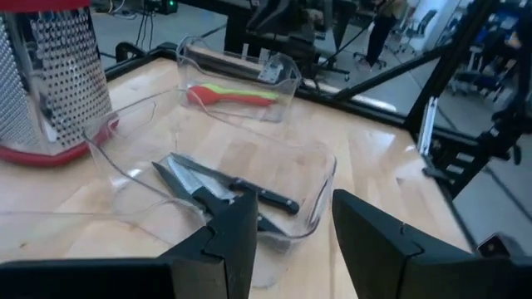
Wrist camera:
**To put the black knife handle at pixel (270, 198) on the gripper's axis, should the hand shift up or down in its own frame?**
down

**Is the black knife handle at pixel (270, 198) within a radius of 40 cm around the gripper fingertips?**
yes

